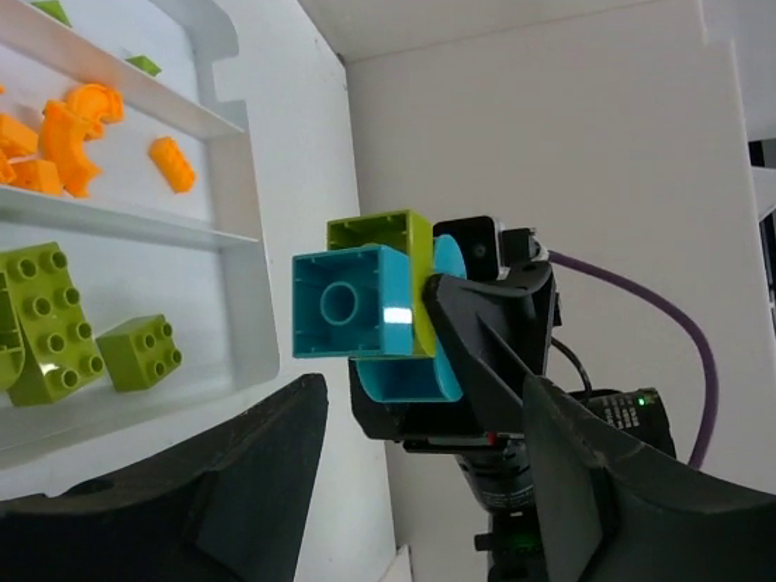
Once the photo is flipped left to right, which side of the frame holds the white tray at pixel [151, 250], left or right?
Right
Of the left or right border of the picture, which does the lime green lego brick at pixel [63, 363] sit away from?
Right
